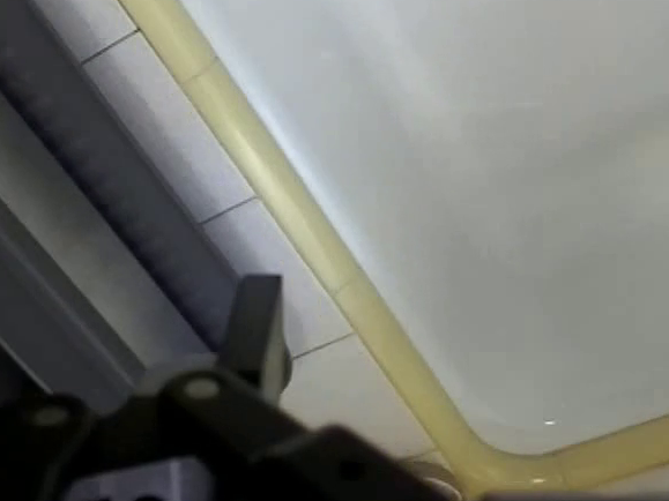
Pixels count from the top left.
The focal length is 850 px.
**Is it the case that pixel [630, 245] lies farther from the camera than pixel [94, 52]?**
yes

**Camera-to-pixel [543, 111] range? (in centimeters)**
61.2 centimeters

**What distance is pixel [43, 311] from the camera at? (in centimeters)**
35.5 centimeters

**Is pixel [237, 301] nearer the camera than pixel [588, 353] is?**
yes

**how far away is pixel [452, 260] from the camera in this shot
(in centimeters)**
62.7 centimeters

**I'd like to know the distance between pixel [237, 301] and pixel [543, 111]. (in centimeters)**
50.9 centimeters

**What's the straight distance from pixel [588, 353] over to pixel [43, 311]? (in centimeters)**
37.7 centimeters

